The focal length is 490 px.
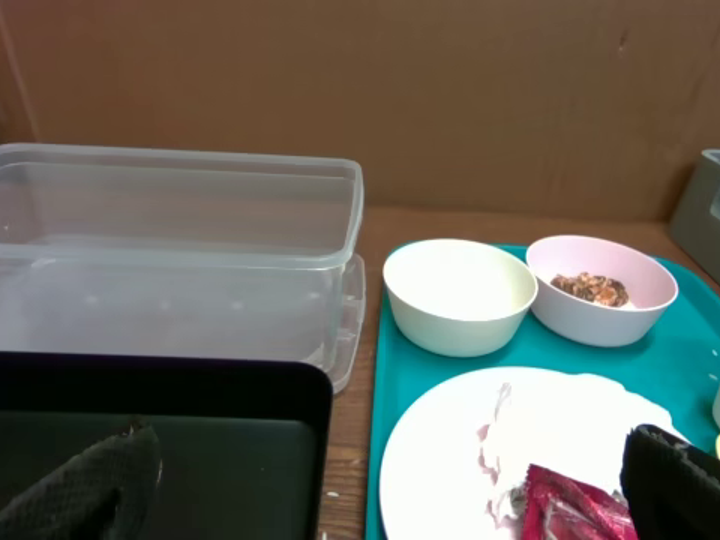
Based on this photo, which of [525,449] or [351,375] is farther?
[351,375]

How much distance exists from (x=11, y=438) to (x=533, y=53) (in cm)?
55.6

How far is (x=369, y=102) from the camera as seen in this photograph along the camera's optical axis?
0.558 metres

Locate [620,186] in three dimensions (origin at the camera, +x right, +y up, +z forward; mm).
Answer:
(322, 103, 580)

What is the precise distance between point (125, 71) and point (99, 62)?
29 millimetres

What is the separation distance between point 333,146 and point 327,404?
1.256 ft

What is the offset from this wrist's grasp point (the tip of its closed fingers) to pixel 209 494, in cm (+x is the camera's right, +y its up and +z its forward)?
(-8.6, -8.6, 17.0)

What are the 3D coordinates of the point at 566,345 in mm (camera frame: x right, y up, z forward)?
(163, -60, 374)

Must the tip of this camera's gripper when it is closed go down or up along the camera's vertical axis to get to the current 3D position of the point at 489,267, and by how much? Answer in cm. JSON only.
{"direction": "up", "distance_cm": 3.6}

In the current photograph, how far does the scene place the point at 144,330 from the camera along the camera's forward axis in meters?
0.319

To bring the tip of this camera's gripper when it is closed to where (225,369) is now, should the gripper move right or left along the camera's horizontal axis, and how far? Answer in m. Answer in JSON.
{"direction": "left", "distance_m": 0.084}

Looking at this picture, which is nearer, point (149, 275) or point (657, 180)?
point (149, 275)

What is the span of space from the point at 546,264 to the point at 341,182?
0.197 meters

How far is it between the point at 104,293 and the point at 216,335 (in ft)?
0.233

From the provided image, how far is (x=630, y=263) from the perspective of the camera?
1.358 feet

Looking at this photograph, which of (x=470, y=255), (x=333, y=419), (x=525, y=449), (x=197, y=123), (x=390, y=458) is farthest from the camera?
(x=197, y=123)

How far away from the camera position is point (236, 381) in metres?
0.295

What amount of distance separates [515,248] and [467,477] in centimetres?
28.1

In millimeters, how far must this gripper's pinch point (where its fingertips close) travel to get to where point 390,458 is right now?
175

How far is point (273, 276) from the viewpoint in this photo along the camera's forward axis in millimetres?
286

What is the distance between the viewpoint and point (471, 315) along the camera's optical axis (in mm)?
397

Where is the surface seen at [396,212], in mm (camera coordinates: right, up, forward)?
(46, 71, 598)

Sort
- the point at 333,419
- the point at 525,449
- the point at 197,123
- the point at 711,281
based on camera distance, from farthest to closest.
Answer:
the point at 197,123 > the point at 711,281 > the point at 333,419 > the point at 525,449

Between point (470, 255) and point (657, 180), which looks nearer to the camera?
point (470, 255)

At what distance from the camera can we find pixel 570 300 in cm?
35.3

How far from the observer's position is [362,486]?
27.1 centimetres

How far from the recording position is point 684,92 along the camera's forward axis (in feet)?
1.695
